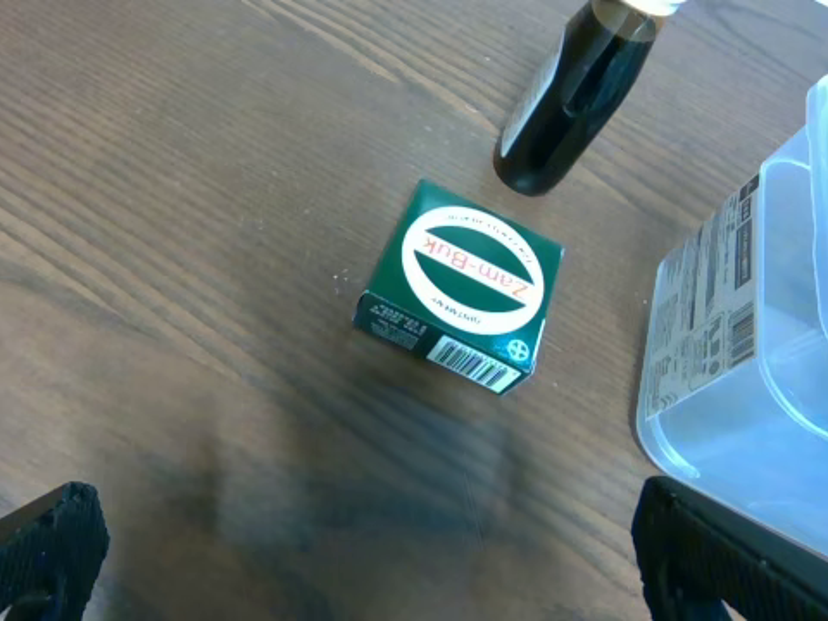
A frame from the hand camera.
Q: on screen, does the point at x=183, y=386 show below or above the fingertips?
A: above
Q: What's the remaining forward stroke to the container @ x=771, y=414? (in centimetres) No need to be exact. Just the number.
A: 6
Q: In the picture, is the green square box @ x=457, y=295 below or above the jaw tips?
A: above
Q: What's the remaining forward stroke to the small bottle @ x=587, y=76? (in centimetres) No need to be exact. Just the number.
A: 16
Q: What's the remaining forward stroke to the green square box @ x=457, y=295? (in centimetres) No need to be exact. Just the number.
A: 11
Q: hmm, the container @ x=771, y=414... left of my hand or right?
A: right
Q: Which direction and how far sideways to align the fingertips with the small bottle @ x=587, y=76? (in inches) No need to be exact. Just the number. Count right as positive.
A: 4
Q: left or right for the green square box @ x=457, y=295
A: right
